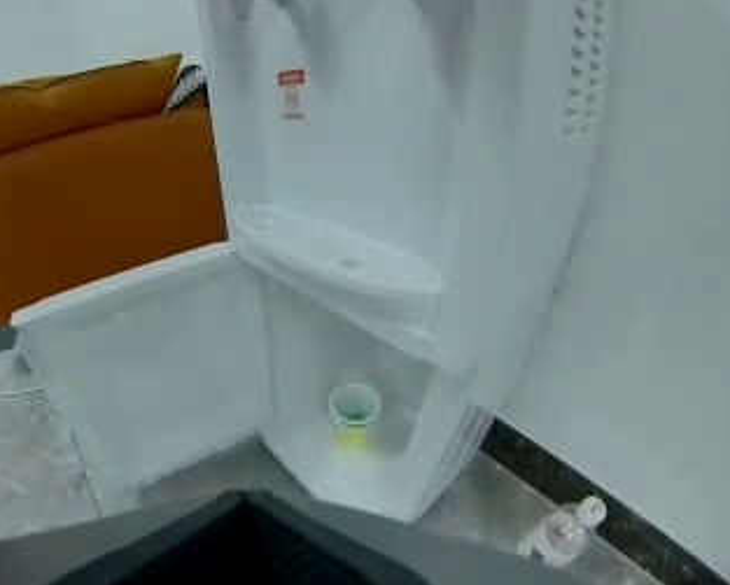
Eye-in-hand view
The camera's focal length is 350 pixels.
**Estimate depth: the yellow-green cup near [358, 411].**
Estimated at 51.7 cm.

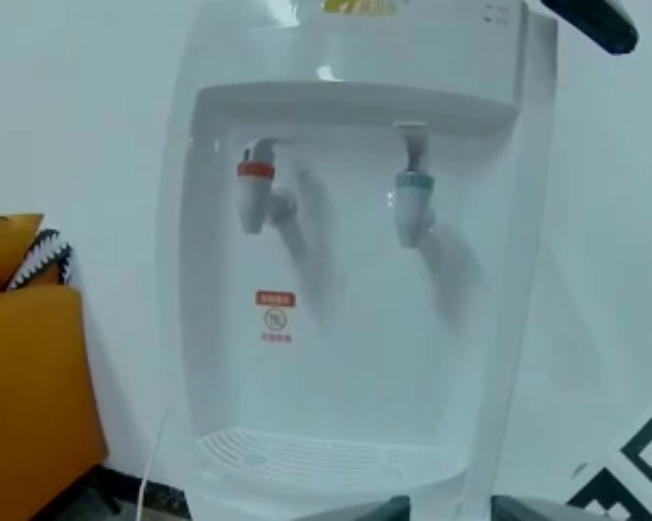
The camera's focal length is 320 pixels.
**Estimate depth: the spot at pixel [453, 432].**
Estimated at 23.5 cm.

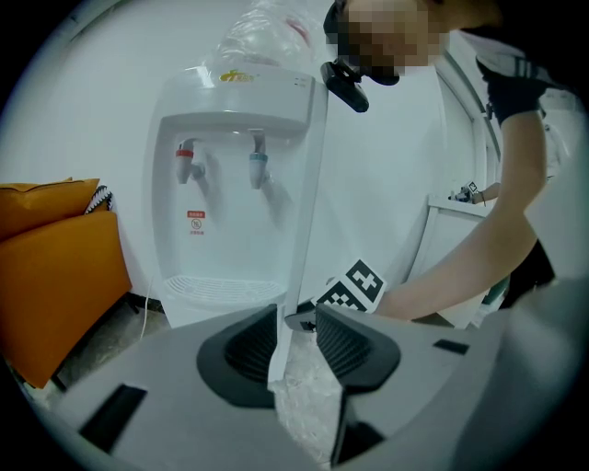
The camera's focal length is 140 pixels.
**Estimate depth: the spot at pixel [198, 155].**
Estimated at 18.4 cm.

